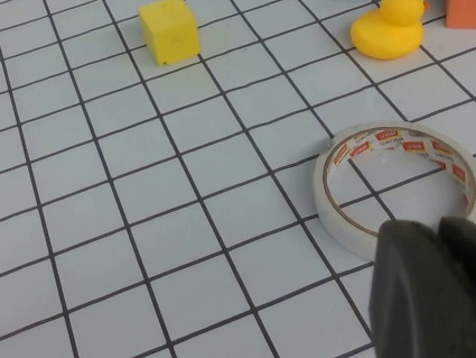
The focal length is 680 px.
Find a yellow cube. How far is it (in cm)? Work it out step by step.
Position in the image: (168, 20)
Edge pixels: (160, 0), (180, 60)
Apparent size = √((180 − 160)² + (60 − 0)²) = 63 px
Real size ≈ 4.7 cm
Depth = focal length × real size / apparent size = 680 × 4.7 / 63 = 50.7 cm
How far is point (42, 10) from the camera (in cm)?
59.1
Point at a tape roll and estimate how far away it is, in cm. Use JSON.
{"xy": [384, 136], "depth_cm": 42.0}
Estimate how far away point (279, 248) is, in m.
0.387
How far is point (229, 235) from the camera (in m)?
0.398
